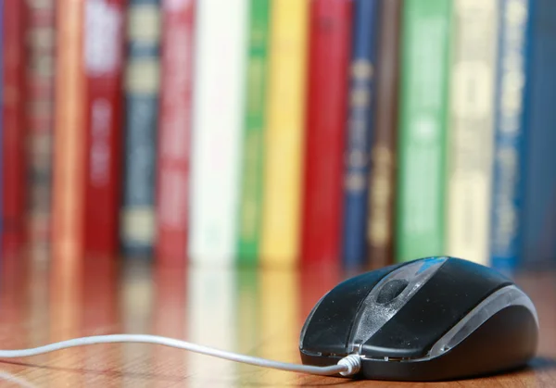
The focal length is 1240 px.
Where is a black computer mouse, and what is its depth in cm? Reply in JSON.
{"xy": [423, 321], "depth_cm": 46.6}
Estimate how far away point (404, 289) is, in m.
0.483
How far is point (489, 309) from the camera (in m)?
0.481
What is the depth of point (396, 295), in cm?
48.1
